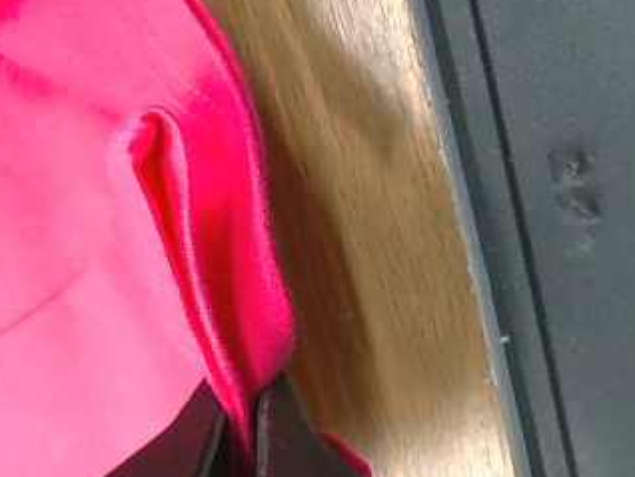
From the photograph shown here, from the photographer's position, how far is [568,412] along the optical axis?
0.619 feet

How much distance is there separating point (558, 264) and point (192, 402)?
103 mm

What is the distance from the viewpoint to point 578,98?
0.183 meters

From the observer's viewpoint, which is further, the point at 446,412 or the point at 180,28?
the point at 446,412

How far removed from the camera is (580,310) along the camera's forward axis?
0.186 metres

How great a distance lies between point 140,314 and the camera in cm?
23.4

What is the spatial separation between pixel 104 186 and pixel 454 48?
0.110 meters

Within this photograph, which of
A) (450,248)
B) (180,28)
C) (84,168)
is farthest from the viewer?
(84,168)

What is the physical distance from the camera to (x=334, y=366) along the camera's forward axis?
21.1cm

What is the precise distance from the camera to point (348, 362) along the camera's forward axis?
0.209 meters

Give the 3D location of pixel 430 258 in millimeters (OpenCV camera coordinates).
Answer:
(28, 5, 199)

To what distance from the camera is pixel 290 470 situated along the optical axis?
91 millimetres

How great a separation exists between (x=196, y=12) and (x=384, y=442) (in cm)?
11.8

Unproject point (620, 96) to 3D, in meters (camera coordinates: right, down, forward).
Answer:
(0.067, -0.031, 0.179)

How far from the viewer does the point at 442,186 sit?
196 mm

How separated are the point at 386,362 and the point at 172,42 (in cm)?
9.6

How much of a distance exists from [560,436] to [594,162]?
0.066 metres

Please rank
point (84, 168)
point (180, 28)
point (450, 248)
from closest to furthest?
point (180, 28)
point (450, 248)
point (84, 168)

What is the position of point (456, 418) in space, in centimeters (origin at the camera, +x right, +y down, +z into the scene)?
(3.5, 4.6, 19.9)

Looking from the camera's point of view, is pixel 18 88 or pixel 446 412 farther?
pixel 18 88

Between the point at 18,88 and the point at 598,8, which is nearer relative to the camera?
the point at 598,8

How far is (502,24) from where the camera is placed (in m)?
0.188

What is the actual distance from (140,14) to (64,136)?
7.4 centimetres
